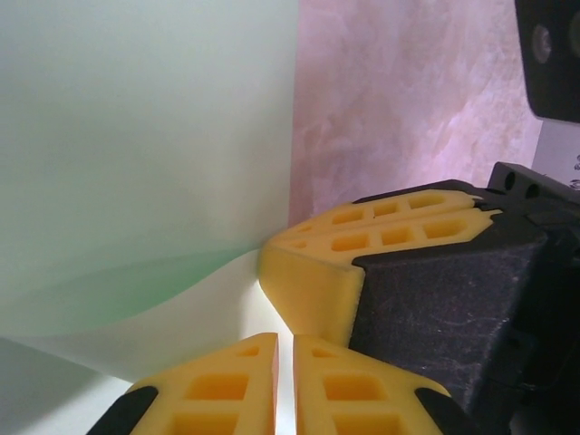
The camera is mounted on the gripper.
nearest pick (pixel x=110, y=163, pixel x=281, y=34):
Pixel x=110, y=163
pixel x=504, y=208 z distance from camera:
8.9 centimeters
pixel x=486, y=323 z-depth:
7.4 centimeters
